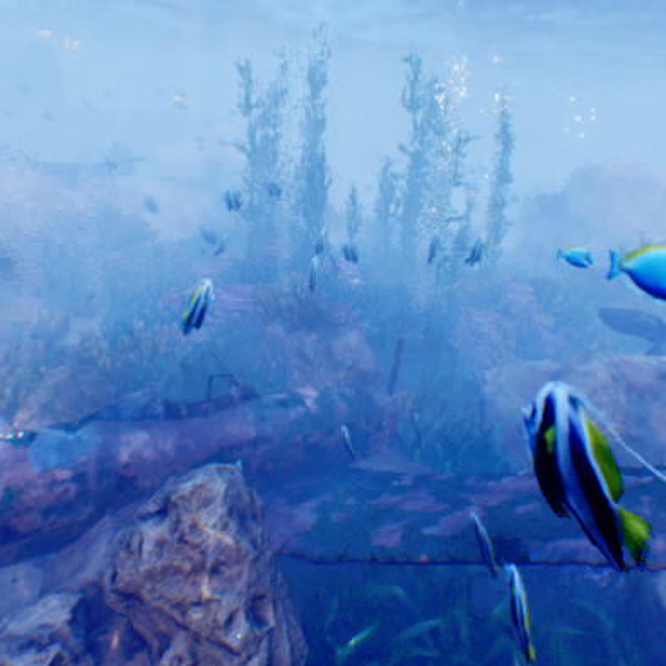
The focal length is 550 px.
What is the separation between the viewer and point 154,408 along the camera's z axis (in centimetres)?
726

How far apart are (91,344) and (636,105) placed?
70.9 meters

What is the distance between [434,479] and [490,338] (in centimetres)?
911

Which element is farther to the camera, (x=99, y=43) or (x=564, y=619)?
(x=99, y=43)

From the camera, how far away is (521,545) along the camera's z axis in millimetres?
5322

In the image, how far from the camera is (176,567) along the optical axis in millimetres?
4997

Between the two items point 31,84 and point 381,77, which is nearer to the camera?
point 31,84

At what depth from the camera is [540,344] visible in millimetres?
16066

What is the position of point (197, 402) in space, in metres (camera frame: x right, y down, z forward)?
(-2.00, 0.97, 8.45)

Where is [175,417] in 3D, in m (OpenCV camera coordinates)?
(-2.04, 1.04, 7.41)

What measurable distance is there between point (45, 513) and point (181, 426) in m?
1.75

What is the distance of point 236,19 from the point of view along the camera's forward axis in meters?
33.6

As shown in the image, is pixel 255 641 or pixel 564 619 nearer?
pixel 255 641

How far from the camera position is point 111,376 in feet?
37.8

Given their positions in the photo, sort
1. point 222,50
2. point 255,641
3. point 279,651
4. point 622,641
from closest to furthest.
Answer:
point 255,641, point 279,651, point 622,641, point 222,50

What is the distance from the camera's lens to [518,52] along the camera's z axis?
36.3 metres

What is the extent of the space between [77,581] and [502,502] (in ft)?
14.7

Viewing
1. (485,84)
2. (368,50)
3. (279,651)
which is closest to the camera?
(279,651)

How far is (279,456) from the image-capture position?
8398 mm

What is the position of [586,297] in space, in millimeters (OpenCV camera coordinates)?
(8495, -1245, 17962)

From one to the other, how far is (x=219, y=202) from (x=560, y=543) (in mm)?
32518

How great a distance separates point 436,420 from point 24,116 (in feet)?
141

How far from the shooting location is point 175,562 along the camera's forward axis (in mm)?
4999
